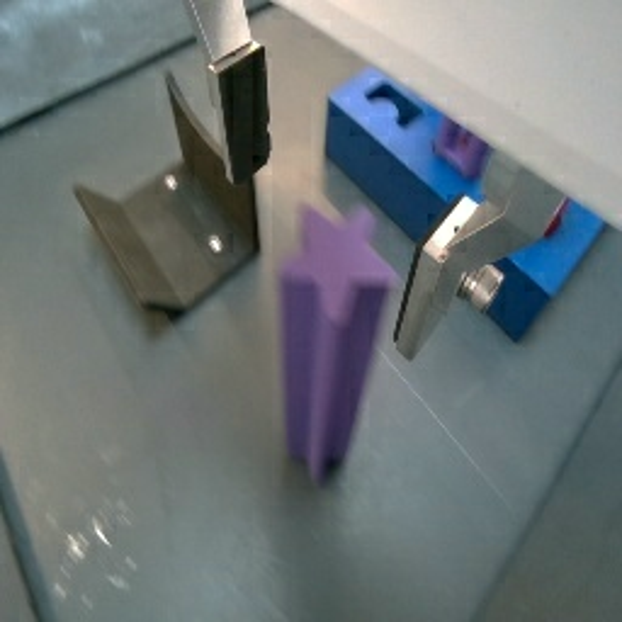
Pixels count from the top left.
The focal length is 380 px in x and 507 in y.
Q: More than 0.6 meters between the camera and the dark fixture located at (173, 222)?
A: No.
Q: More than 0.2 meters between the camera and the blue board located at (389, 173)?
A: Yes.
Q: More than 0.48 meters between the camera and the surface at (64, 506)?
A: No.
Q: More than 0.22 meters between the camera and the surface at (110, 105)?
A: Yes.
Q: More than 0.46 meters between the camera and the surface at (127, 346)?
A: No.
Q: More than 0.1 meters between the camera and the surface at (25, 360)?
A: Yes.
